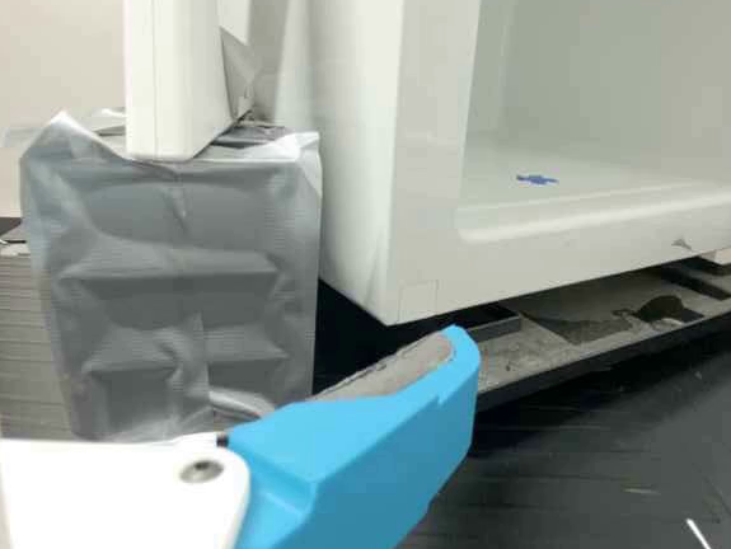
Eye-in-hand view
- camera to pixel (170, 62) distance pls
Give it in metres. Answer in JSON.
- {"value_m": 0.171}
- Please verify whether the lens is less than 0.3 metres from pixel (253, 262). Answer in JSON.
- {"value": true}
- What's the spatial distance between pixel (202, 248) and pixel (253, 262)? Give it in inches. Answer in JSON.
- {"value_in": 0.7}
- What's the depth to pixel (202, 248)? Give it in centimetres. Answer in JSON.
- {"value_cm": 19.3}
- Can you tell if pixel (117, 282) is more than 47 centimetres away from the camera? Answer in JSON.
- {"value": false}
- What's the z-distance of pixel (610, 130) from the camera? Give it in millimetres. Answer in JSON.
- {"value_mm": 452}
